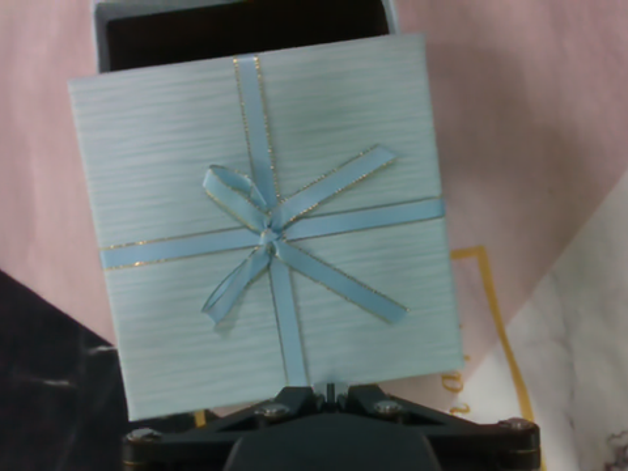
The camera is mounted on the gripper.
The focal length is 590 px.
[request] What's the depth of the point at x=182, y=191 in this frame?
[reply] Roughly 25.5 cm
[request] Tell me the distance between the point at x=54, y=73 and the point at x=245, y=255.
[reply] Roughly 19.2 cm
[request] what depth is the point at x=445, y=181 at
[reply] Roughly 34.1 cm
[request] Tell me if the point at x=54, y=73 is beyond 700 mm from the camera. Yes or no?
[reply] No
